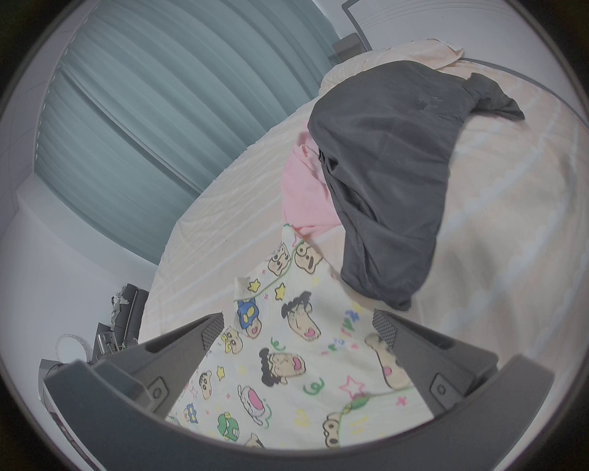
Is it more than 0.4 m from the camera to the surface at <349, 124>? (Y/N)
N

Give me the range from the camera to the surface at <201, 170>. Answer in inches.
The depth is 46.5 in.

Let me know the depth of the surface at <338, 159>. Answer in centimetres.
The surface at <338, 159> sits about 14.8 cm away.

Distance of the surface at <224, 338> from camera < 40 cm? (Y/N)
Y

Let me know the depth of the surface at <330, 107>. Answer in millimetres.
I'd estimate 186 mm.

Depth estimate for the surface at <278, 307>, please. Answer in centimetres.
I'd estimate 18.9 cm.

